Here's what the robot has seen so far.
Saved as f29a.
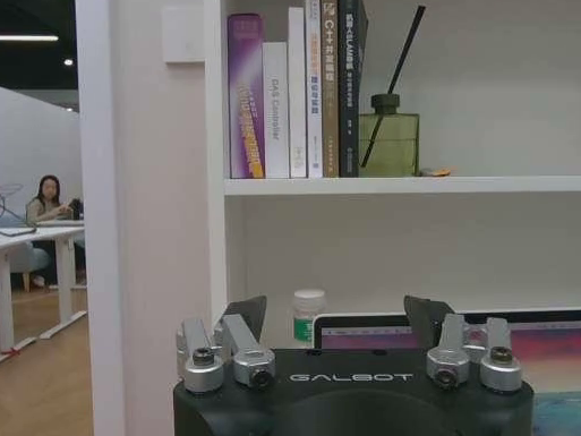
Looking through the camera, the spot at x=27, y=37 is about 204.7 inches away.
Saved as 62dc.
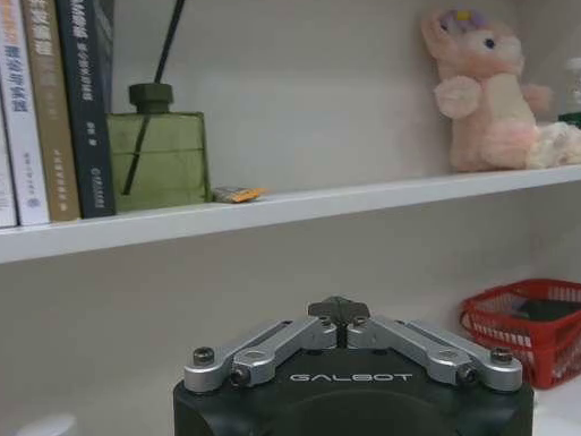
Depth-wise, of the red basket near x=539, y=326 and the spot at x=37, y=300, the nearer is the spot at x=37, y=300.
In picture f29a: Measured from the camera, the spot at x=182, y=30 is 28.5 inches away.
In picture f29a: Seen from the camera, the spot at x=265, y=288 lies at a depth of 29.7 inches.
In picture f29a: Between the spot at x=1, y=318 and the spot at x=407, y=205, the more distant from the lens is the spot at x=1, y=318.
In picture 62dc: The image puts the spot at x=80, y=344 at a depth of 20.3 inches.
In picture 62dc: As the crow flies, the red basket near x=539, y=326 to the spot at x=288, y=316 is 14.6 inches.
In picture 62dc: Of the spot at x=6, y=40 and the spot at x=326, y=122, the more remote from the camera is the spot at x=326, y=122.
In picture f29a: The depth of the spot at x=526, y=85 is 28.8 inches.
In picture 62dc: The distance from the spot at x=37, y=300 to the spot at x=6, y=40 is 11.4 inches.
